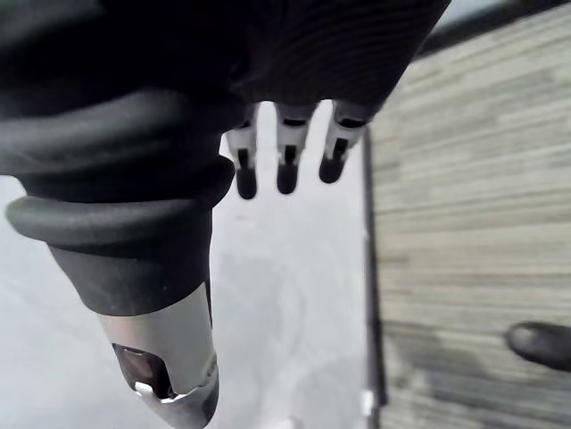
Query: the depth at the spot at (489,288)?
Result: Approx. 493 mm.
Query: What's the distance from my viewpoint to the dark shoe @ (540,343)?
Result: Approx. 432 mm.
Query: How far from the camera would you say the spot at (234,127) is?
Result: Approx. 63 mm.
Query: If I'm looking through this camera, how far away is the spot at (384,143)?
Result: Approx. 687 mm.
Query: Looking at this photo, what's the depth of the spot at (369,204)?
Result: Approx. 653 mm.
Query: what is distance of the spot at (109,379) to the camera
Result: Approx. 197 mm.
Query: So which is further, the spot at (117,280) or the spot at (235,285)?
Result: The spot at (235,285).
